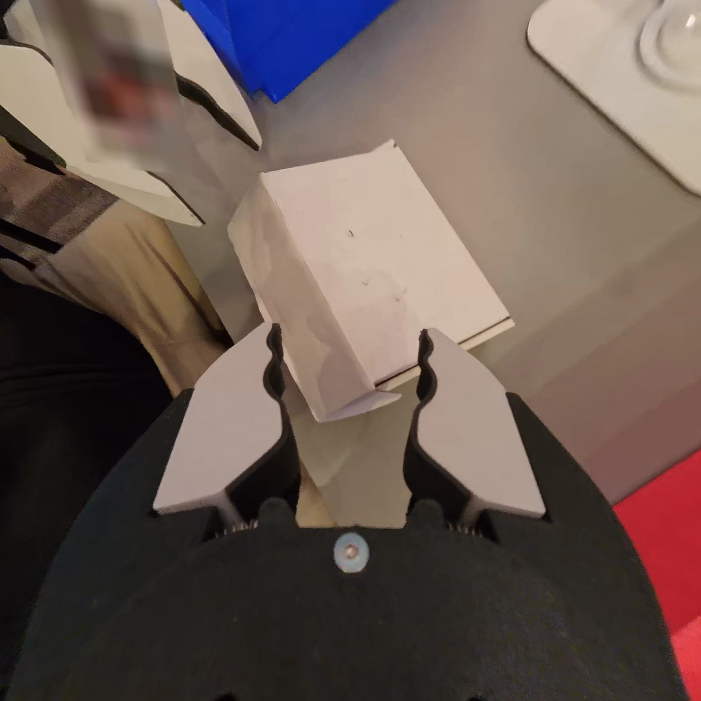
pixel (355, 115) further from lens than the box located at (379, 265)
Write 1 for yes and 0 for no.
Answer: 1
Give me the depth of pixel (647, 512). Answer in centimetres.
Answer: 18.0
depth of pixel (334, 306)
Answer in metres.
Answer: 0.162
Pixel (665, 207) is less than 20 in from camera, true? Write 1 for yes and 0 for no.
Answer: 1
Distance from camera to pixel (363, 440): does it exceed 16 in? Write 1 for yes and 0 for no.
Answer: 0
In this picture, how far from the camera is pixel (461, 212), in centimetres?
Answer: 25.4
